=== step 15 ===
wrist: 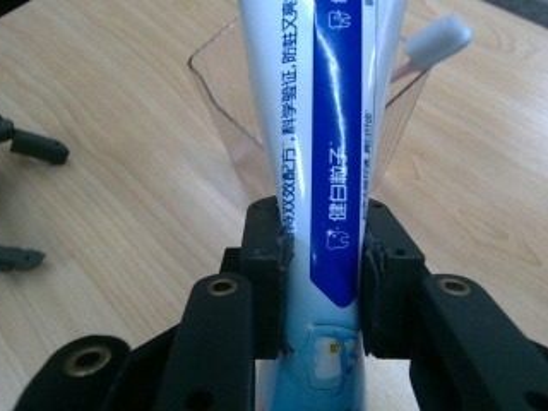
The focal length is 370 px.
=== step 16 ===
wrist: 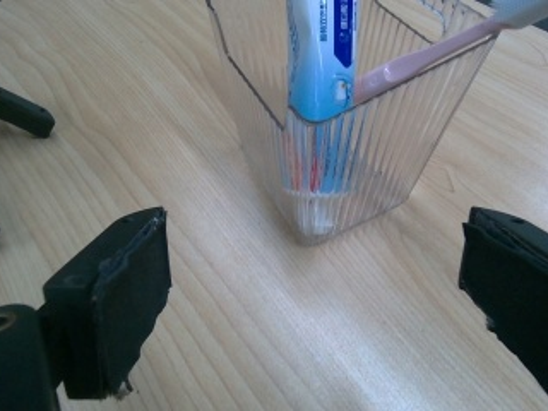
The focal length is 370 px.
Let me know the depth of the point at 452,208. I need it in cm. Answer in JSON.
{"result_cm": 23.4}

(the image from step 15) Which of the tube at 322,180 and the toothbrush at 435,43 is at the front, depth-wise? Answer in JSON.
{"result": "tube"}

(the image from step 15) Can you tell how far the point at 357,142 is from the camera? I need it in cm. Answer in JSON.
{"result_cm": 8.0}

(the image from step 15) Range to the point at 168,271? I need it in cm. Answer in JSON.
{"result_cm": 27.3}

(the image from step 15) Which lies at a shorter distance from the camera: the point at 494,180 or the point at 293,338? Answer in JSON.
{"result": "point at 293,338"}

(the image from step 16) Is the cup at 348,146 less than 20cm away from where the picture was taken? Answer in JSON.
{"result": true}

